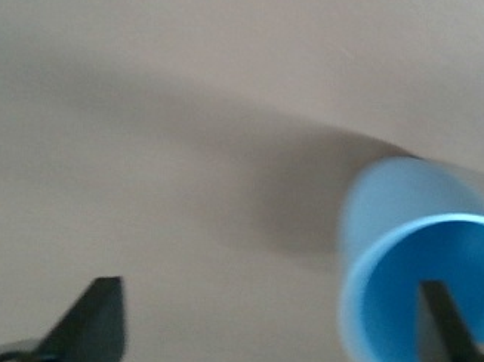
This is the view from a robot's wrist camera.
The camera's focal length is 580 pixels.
Q: Is the blue cup on the left or right of the gripper as seen in the photo?
A: right
Q: Along the tool's up/down axis, how far is the blue cup from the gripper's pointing line? No need to be exact.
A: 19 mm up
Q: Tell me how much farther the gripper must advance to line up with the blue cup. No need to be exact.
A: 26 mm
